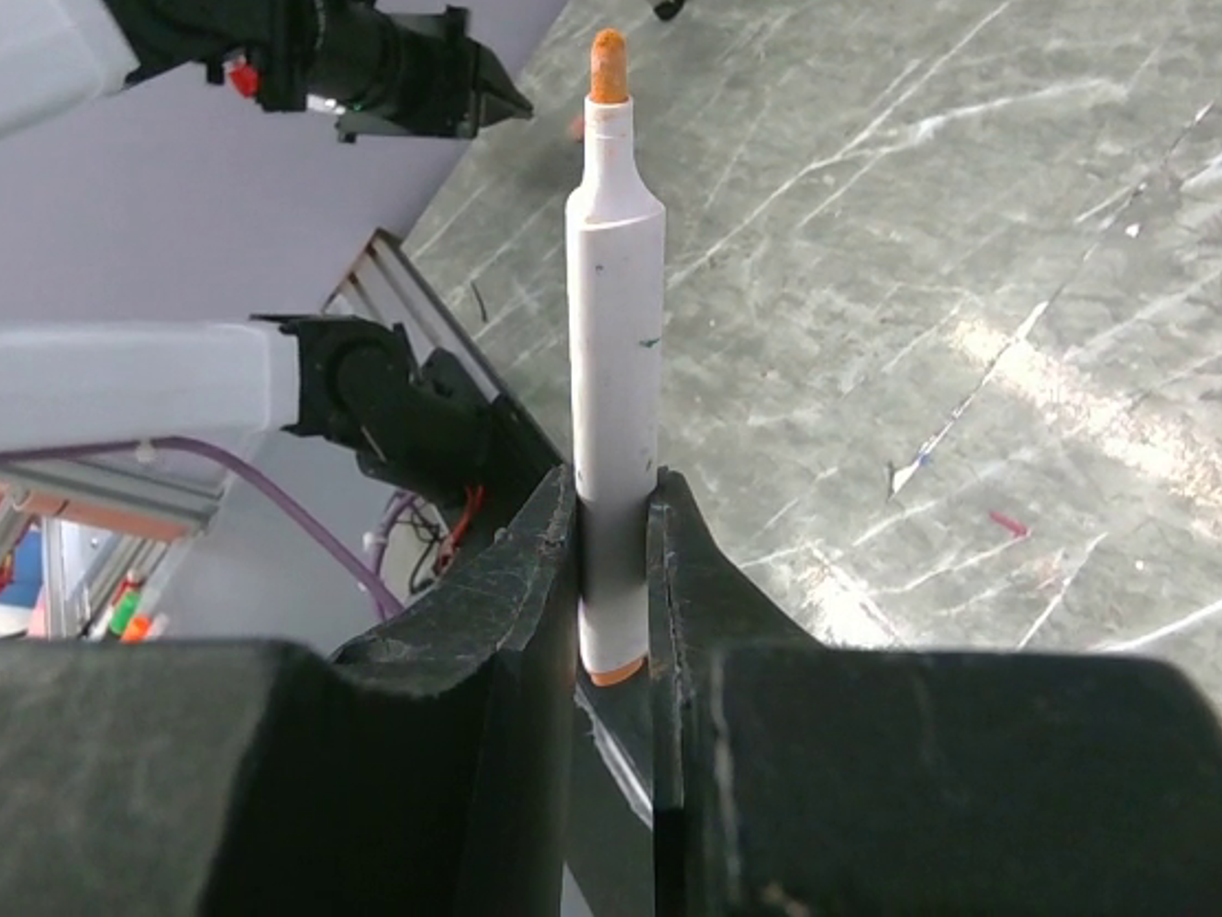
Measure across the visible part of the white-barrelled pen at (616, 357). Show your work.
Real span ≈ 1.3 cm
Edge pixels: (570, 357), (660, 357)
Span in the image = 660 - 570 = 90 px
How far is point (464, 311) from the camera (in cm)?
64.6
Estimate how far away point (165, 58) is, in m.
0.39
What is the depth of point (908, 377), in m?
0.39
